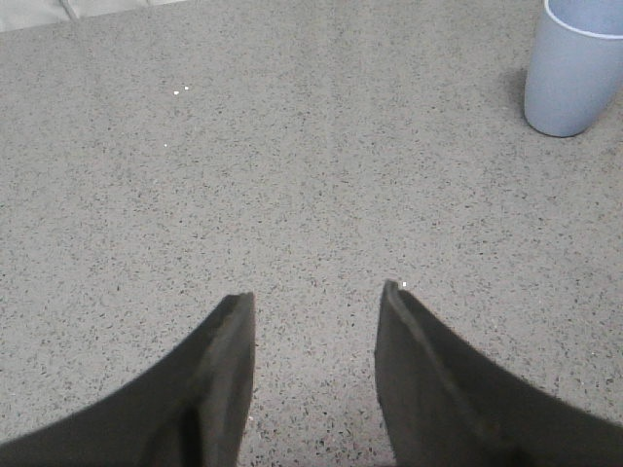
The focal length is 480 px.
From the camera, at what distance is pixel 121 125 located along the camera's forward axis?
1.539 ft

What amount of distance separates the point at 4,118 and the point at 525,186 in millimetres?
502

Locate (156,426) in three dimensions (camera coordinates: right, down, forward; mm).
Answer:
(-21, 28, 64)

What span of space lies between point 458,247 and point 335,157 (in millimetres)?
133

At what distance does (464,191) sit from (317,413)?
20.6 centimetres

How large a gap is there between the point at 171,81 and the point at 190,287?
0.832 feet

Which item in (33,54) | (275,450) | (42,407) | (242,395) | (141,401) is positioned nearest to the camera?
(141,401)

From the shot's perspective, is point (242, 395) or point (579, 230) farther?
point (579, 230)

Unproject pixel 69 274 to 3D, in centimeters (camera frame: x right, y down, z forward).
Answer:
(-18.6, 4.8, 36.8)

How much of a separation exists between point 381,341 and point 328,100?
0.380 meters

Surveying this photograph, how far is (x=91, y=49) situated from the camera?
55.4 centimetres

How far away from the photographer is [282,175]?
41.2cm

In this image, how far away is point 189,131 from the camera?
45.6 cm

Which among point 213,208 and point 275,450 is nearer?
point 275,450

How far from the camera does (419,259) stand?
0.352m

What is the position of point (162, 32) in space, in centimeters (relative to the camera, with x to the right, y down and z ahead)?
(-17.6, -21.0, 56.4)

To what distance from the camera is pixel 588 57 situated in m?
0.336

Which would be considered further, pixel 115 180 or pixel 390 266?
pixel 115 180

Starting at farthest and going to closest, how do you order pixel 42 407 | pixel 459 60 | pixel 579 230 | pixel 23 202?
pixel 459 60 → pixel 23 202 → pixel 579 230 → pixel 42 407

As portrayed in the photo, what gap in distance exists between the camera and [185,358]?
0.083 m

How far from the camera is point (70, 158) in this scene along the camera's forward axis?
1.466ft

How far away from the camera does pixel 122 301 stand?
1.149ft
